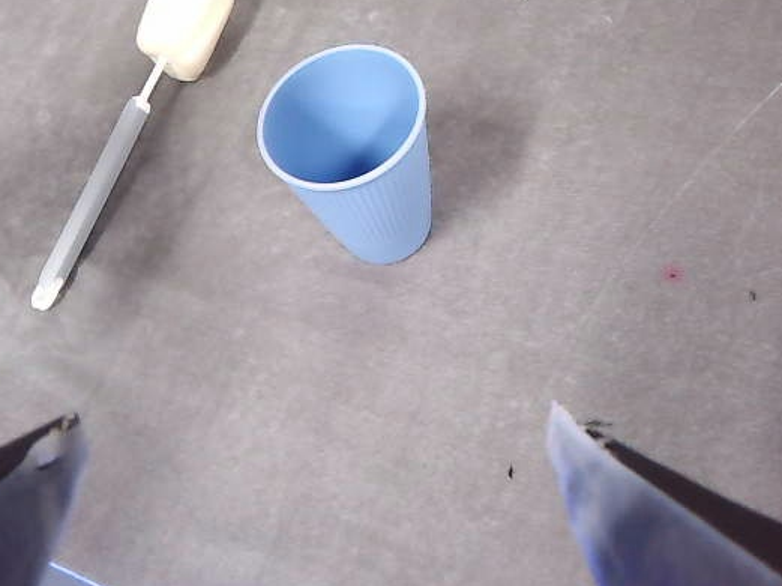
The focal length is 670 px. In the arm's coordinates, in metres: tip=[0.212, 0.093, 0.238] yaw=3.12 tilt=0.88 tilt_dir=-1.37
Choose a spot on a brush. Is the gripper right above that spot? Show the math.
Brush: at (125, 129)
Going straight down, the gripper lands at: (443, 566)
Offset right in the picture ≈ -0.198 m
Offset up in the picture ≈ 0.290 m
Picture right, in the arm's axes = (cos(yaw), sin(yaw)) = (cos(3.12), sin(3.12)) = (-1.000, 0.022)
Picture up, in the arm's axes = (-sin(yaw), cos(yaw)) = (-0.022, -1.000)
Move = offset right × picture right + offset up × picture up = -0.198 × (-1.000, 0.022) + 0.290 × (-0.022, -1.000) = (0.192, -0.294) m
New position = tip + move = (0.212, 0.093) + (0.192, -0.294) = (0.404, -0.201) m
Distance to move = √(0.192² + (-0.294)²) = 0.351 m
Lined up (within 0.02 m)? 0.351 ≥ 0.02, so no
